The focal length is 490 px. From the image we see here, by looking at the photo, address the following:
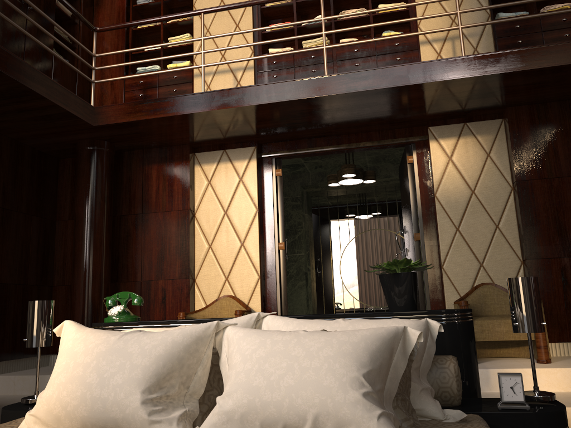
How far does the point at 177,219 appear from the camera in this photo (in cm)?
439

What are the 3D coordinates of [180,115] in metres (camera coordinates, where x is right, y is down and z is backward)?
(-0.82, -0.77, -3.84)

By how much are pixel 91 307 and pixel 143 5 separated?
3168 millimetres

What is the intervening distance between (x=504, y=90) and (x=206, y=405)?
3.26 m

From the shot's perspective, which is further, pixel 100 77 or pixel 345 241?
pixel 345 241

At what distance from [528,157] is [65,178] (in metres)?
4.09

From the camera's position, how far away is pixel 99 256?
415 centimetres

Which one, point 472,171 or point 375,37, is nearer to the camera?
point 472,171

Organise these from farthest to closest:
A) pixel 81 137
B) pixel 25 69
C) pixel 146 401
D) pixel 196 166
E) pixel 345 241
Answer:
pixel 345 241 → pixel 196 166 → pixel 81 137 → pixel 25 69 → pixel 146 401

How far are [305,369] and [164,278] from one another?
3.38 metres

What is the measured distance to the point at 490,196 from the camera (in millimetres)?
3939

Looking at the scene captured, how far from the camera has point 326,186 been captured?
601 cm

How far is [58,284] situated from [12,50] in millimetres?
2049

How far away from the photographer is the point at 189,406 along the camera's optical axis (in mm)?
1268

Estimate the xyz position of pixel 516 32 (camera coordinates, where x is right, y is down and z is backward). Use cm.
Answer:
(195, -154, -419)

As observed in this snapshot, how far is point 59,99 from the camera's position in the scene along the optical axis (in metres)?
3.59

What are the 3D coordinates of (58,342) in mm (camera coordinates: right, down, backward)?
(-2033, 1153, -4434)

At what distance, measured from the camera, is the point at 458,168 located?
4038mm

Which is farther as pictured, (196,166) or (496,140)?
(196,166)

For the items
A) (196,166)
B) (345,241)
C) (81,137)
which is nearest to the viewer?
(81,137)

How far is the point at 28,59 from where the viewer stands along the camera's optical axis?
4.19 m

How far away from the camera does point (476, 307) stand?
3.65 metres

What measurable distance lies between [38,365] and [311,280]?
4165 mm
